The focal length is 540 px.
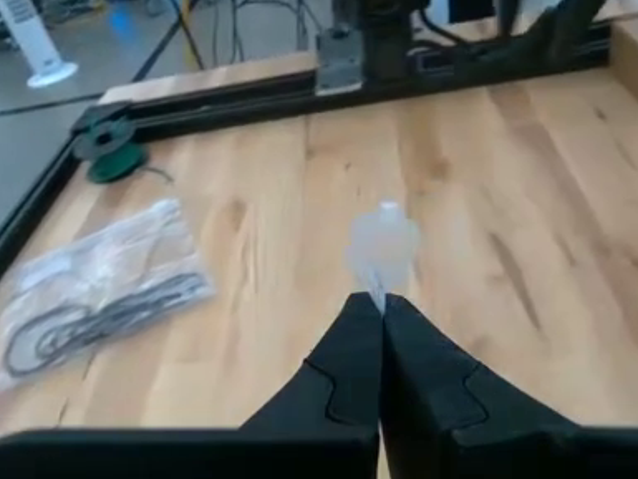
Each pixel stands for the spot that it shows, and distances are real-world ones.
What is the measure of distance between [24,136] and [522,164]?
9.172 feet

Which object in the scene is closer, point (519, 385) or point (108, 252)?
point (519, 385)

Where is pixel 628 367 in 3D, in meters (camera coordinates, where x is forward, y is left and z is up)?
(0.292, -0.171, -0.070)

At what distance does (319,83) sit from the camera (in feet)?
1.951

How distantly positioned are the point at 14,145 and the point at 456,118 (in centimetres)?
267.3

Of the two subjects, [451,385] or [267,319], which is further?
[267,319]

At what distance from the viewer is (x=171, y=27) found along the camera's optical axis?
3.581 meters

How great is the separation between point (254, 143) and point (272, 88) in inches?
3.70

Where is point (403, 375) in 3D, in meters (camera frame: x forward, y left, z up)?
(0.077, -0.012, -0.019)

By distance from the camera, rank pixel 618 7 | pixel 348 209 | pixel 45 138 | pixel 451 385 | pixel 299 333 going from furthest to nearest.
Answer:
1. pixel 45 138
2. pixel 618 7
3. pixel 348 209
4. pixel 299 333
5. pixel 451 385

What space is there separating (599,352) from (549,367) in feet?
0.099

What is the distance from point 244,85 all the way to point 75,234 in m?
0.262

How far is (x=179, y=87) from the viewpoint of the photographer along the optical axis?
2.324 feet

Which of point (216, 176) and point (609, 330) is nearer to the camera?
point (609, 330)

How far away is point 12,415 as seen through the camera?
0.357 meters

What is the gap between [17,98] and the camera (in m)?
3.113

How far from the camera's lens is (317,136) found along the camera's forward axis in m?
0.552

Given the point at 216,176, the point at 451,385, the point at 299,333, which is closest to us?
the point at 451,385

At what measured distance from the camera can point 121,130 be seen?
0.576m

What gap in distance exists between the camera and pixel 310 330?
360 mm

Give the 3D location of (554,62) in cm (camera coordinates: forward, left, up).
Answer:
(53.9, -24.1, 18.1)

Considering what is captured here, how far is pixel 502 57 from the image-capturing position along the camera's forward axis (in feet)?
1.813

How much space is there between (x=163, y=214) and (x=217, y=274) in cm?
11.2
